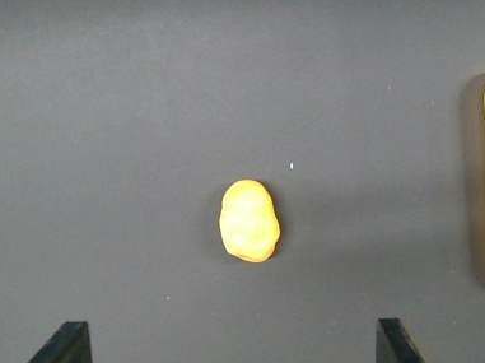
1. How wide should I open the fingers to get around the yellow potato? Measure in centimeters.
6.3
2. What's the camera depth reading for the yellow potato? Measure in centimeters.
54.0
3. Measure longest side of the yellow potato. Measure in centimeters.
9.1
